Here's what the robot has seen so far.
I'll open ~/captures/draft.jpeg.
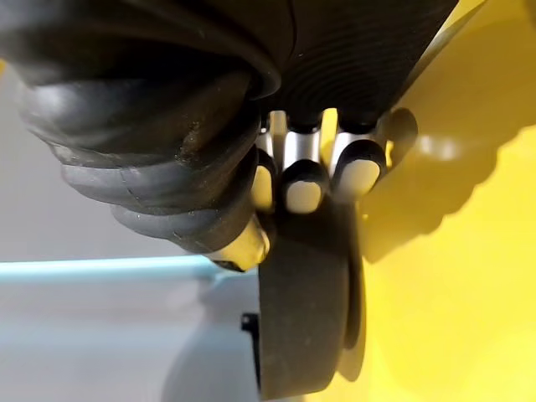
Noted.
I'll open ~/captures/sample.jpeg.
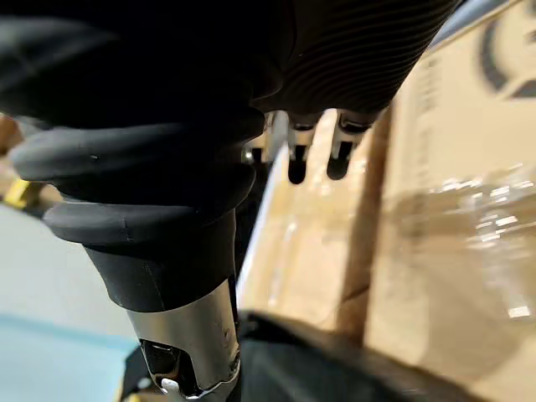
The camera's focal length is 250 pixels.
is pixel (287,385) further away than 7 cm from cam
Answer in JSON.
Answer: {"result": true}
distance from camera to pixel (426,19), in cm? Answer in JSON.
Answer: {"result_cm": 6.1}
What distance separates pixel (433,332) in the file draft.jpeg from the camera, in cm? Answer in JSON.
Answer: {"result_cm": 13.2}
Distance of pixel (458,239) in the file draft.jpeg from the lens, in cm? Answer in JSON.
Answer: {"result_cm": 12.7}
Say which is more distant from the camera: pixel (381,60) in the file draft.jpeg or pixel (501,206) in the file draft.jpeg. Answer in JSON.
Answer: {"result": "pixel (501,206) in the file draft.jpeg"}
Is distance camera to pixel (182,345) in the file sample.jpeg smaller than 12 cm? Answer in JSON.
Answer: {"result": true}
